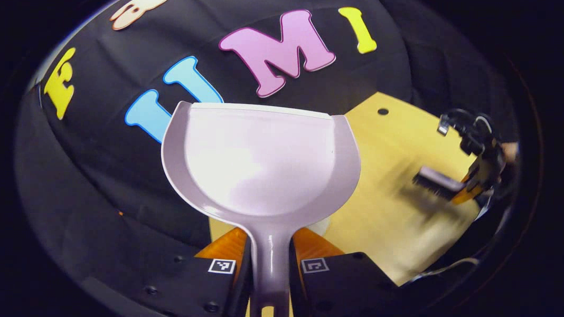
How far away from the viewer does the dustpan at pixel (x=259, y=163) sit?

The range from the camera to the dustpan at pixel (x=259, y=163) is 15.7 centimetres.

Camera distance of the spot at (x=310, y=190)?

The camera is separated from the spot at (x=310, y=190) by 15.8 centimetres.

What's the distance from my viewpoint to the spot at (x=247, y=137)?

Looking through the camera, the spot at (x=247, y=137) is about 16.0 centimetres away.

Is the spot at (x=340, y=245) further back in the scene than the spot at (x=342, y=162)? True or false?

true

